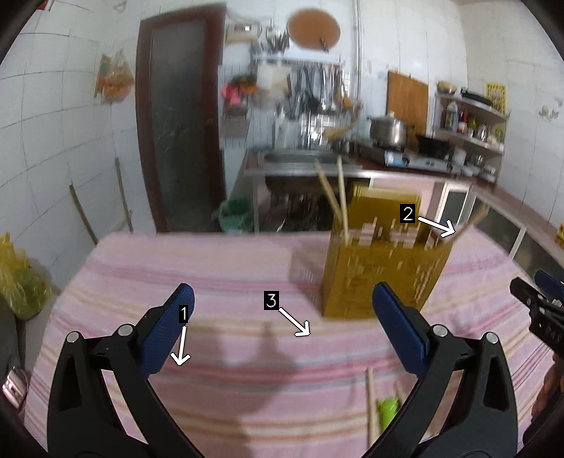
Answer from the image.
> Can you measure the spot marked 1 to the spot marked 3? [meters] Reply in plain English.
Just about 0.168 meters.
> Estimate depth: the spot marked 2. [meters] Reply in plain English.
Roughly 0.464 meters from the viewpoint.
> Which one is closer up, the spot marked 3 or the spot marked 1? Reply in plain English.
Closer: the spot marked 1
